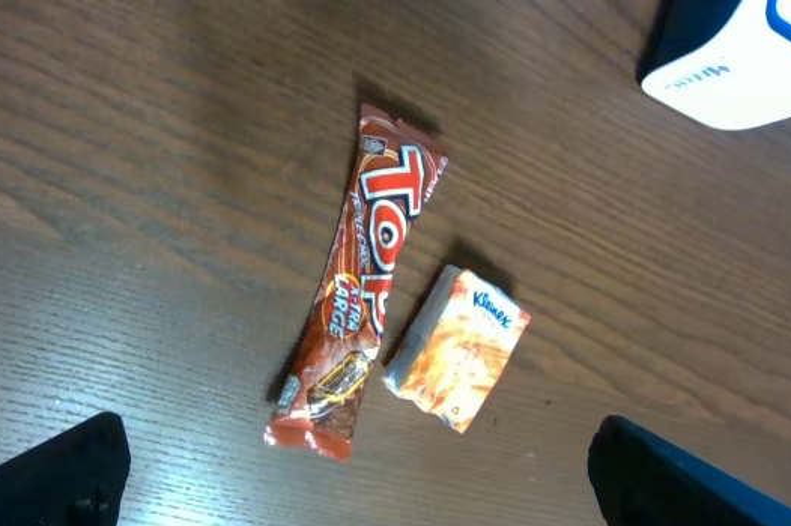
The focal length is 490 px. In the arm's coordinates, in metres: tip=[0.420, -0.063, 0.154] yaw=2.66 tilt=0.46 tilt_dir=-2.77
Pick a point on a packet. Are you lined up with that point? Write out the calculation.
Packet: pixel (400, 163)
Where the gripper would land: (254, 304)
Offset right in the image ≈ 0.063 m
Offset up in the image ≈ 0.070 m
Image right, in the arm's axes = (cos(yaw), sin(yaw)) = (cos(2.66), sin(2.66)) = (-0.886, 0.463)
Image up, in the arm's axes = (-sin(yaw), cos(yaw)) = (-0.463, -0.886)
Move = offset right * image right + offset up * image up = 0.063 * (-0.886, 0.463) + 0.070 * (-0.463, -0.886) = (-0.088, -0.033) m
New position = tip + move = (0.420, -0.063) + (-0.088, -0.033) = (0.332, -0.096) m
Length of the move = sqrt((-0.088)^2 + (-0.033)^2) = 0.094 m
Lined up (within 0.02 m)? 0.094 >= 0.02, so no
